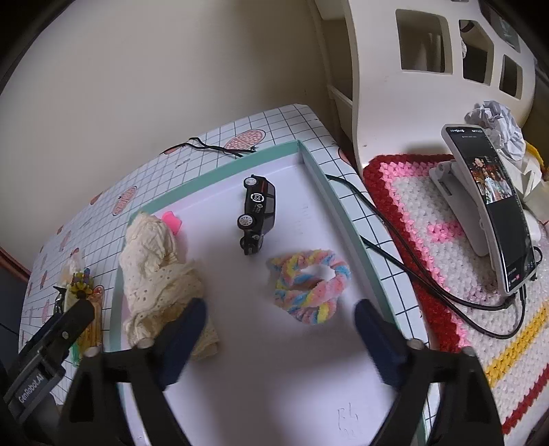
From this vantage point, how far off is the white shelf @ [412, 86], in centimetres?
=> 13.3 cm
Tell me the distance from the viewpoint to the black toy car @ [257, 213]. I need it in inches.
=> 6.4 in
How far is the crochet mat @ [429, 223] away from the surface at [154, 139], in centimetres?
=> 56.4 cm
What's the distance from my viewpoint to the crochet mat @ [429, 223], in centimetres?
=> 16.6 cm
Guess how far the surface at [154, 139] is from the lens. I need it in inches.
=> 16.1 in
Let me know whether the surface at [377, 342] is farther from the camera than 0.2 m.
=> no
